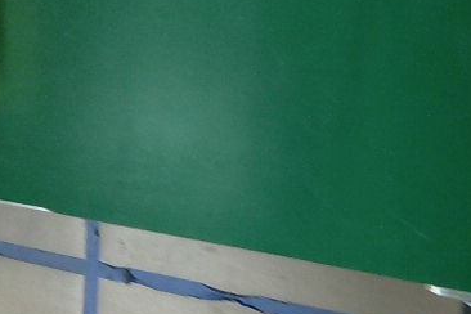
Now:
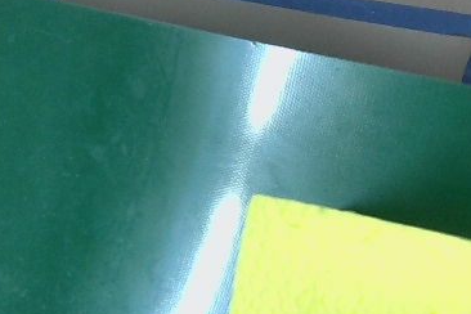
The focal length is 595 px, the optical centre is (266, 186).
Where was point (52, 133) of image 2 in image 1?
out of view
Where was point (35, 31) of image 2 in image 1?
out of view
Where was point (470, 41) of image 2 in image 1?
out of view
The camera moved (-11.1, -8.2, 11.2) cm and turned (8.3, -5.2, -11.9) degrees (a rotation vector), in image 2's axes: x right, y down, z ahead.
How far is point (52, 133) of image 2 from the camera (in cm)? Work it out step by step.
In image 1: out of view, so can't triangulate
Depth by eye ≈ 24.2 cm
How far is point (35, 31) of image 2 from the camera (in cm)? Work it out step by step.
In image 1: out of view, so can't triangulate
Depth by eye ≈ 25.1 cm
